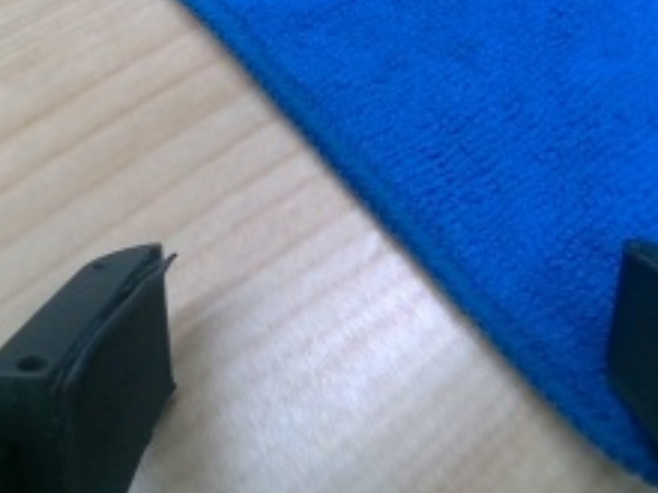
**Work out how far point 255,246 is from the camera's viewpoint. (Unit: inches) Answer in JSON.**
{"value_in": 4.6}

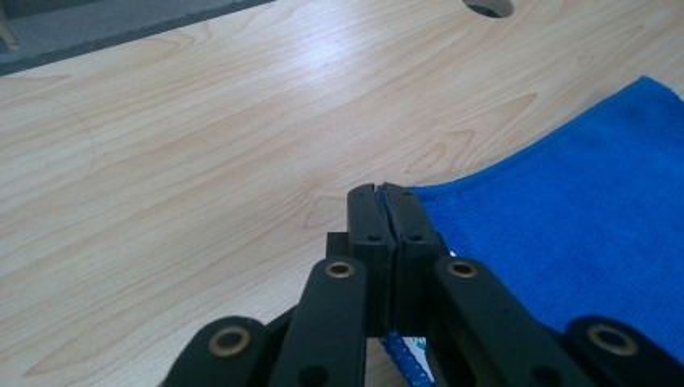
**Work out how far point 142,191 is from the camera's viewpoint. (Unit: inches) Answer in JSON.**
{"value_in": 7.2}

